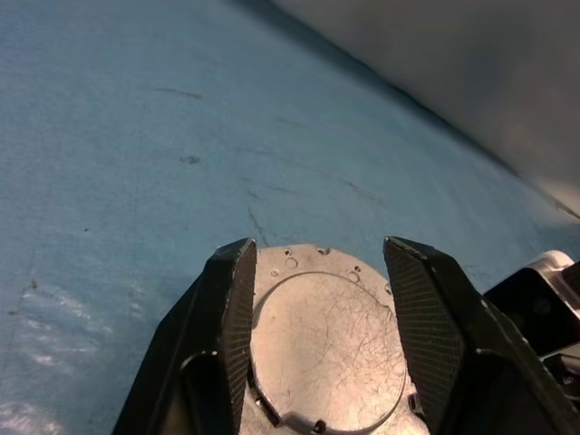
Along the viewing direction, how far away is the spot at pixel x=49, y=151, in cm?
roughly 16.5 cm
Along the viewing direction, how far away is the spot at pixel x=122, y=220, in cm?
roughly 16.5 cm
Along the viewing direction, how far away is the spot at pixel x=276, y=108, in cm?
roughly 32.2 cm
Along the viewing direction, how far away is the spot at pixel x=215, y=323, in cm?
roughly 6.5 cm
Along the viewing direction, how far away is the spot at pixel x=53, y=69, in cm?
roughly 19.7 cm
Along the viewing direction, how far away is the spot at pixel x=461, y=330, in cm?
roughly 6.2 cm
